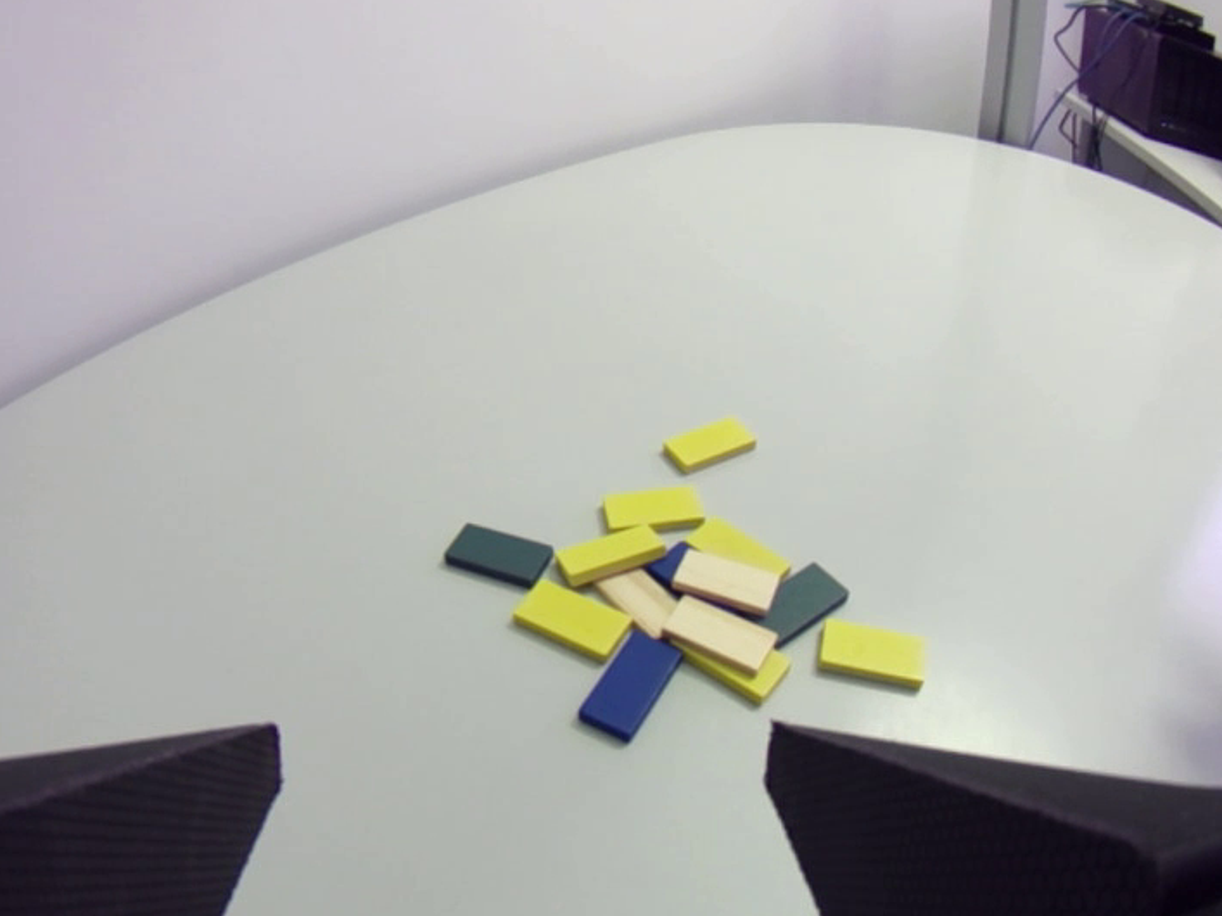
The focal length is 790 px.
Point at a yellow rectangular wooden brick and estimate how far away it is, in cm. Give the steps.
Position in the image: (616, 552)
Edge pixels: (561, 570), (658, 538)
Span in the image = √((658 − 561)² + (570 − 538)²) = 102 px
Actual span ≈ 4.2 cm
Depth = focal length × actual span / span in the image = 790 × 4.2 / 102 = 32.5 cm
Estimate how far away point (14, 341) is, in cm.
50.5
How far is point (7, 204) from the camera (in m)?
0.447
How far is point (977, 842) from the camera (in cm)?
6.1
